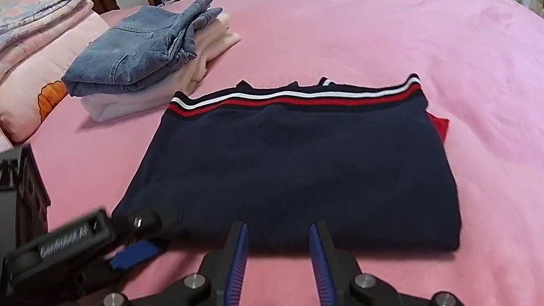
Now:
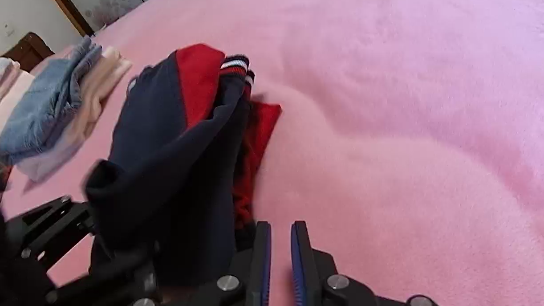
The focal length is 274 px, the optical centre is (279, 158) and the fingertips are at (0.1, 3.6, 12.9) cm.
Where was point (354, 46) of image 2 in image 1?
[494, 94]
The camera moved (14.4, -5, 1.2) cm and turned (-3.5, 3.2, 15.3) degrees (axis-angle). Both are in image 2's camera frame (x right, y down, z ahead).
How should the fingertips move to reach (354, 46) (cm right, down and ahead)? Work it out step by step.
Match in image 1: (494, 94)
Lens distortion: too large to triangulate
Depth by eye ~ 25.0 cm
Right of the camera ~ 7.5 cm
Down from the camera ~ -11.1 cm
Offset = (right, down, depth) - fingertips = (7.5, -11.1, 25.0) - (0.1, 3.6, 12.9) = (7.4, -14.7, 12.1) cm
Between the fingers? no
